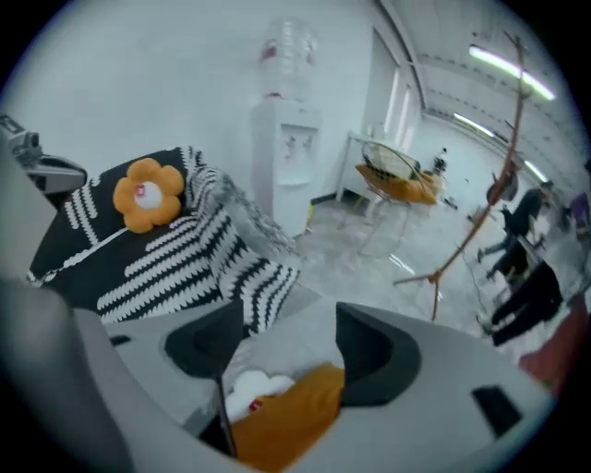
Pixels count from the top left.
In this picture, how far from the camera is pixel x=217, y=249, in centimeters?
Approximately 28.8 centimeters.
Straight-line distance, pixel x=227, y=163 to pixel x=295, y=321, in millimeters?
926 millimeters or so.
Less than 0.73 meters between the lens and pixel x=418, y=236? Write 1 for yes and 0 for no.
0
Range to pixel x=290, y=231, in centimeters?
Close to 101.1 centimeters.
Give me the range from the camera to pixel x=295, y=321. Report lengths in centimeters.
62.2 centimeters, roughly.
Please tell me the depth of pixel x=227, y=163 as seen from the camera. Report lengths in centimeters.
72.0 centimeters.
